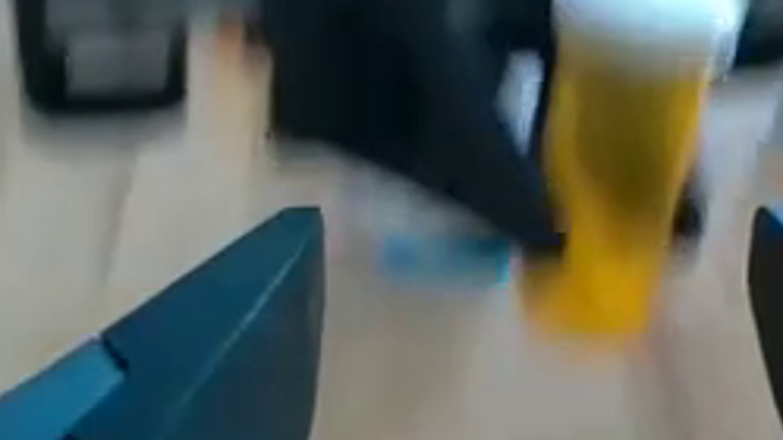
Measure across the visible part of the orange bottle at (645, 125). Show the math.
Real size ≈ 2.1 cm
Edge pixels: (549, 112), (698, 133)
Size in the image = √((698 − 549)² + (133 − 112)²) = 150 px
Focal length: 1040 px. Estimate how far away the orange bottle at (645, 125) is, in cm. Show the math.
Distance = focal length × real size ÷ size in the image = 1040 × 2.1 ÷ 150 = 14.6 cm
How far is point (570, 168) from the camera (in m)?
0.146
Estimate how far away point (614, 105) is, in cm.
13.7
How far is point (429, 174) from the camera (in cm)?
17.7
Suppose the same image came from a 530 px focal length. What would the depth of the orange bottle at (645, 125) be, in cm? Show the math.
Distance = focal length × real size ÷ size in the image = 530 × 2.1 ÷ 150 = 7.4 cm
